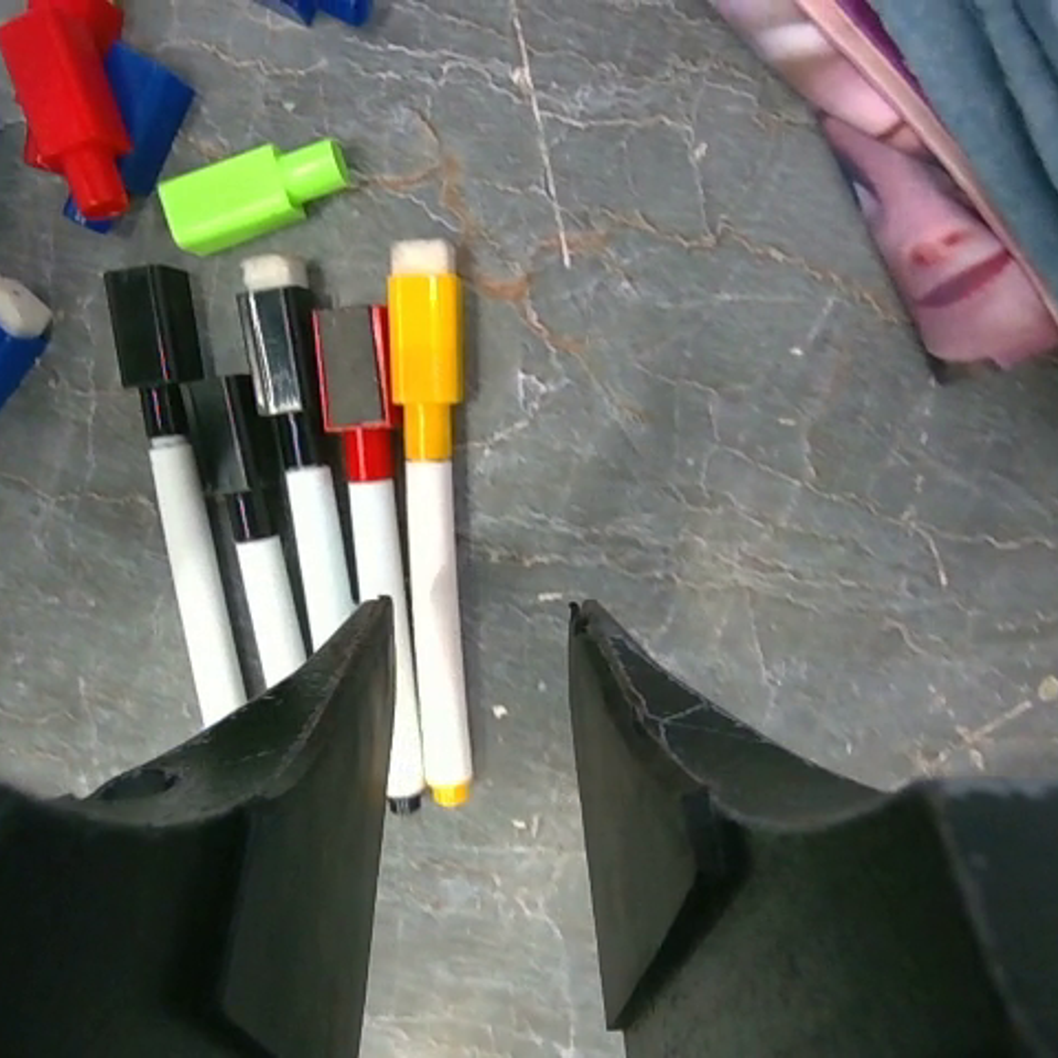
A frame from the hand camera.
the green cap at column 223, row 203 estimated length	3.5 cm
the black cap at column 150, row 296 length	2.3 cm
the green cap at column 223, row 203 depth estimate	16.0 cm
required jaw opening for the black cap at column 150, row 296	1.6 cm
